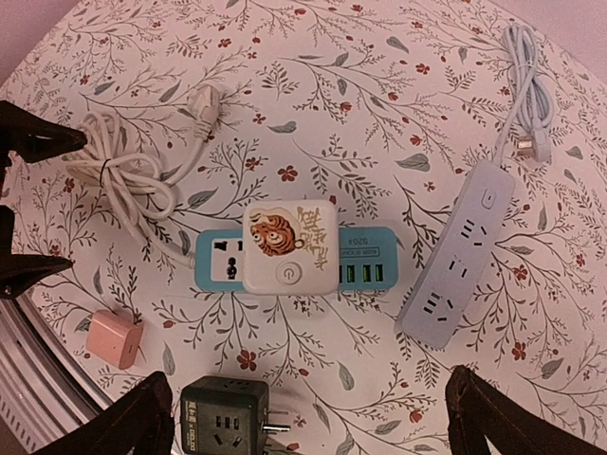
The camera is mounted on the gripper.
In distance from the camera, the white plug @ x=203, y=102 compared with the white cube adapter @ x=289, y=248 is farther.
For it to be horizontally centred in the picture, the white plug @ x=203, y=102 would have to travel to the right.
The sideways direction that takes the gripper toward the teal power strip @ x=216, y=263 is left.
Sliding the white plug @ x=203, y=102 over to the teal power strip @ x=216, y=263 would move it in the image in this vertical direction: down.
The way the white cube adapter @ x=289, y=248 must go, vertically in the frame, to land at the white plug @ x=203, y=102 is up.
